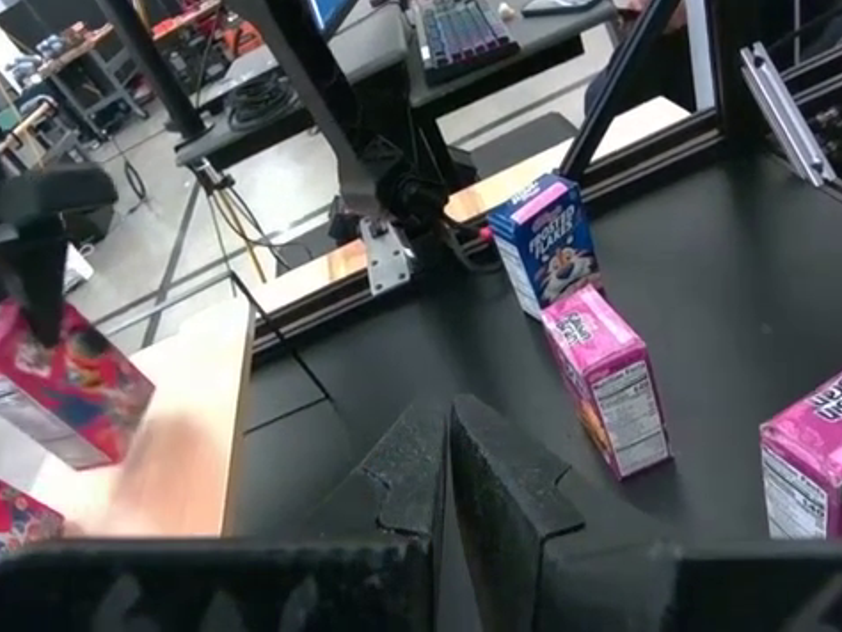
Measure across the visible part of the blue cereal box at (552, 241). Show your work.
Physical size ≈ 8.0 cm
Endpoints: (504, 262), (588, 227)
Apparent size = sqrt((588 - 504)^2 + (262 - 227)^2) = 91 px
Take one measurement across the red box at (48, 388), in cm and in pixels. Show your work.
Physical size ≈ 8.1 cm
Endpoints: (20, 427), (94, 329)
Apparent size = sqrt((94 - 20)^2 + (427 - 329)^2) = 123 px
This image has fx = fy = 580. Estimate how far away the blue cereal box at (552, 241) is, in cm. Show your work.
Distance = focal length * physical size / apparent size = 580 * 8.0 / 91 = 51.0 cm
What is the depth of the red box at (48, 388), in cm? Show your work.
Distance = focal length * physical size / apparent size = 580 * 8.1 / 123 = 38.2 cm
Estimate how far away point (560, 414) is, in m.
0.47
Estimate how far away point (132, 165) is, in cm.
466.1
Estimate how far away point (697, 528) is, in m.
0.37
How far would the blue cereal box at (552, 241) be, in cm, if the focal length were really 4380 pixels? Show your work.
Distance = focal length * physical size / apparent size = 4380 * 8.0 / 91 = 385.1 cm
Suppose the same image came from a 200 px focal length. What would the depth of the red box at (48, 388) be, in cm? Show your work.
Distance = focal length * physical size / apparent size = 200 * 8.1 / 123 = 13.2 cm
